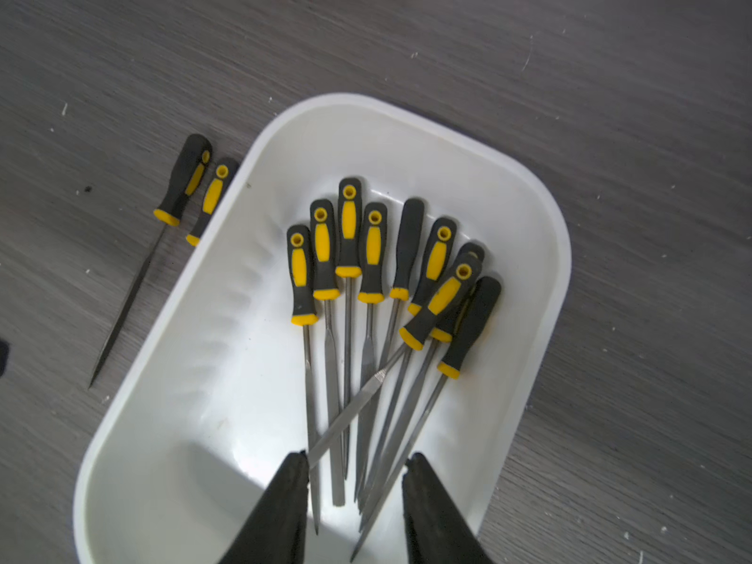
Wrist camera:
The separation between the fingertips and the shallow white plastic storage box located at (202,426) measures 14.4 centimetres.
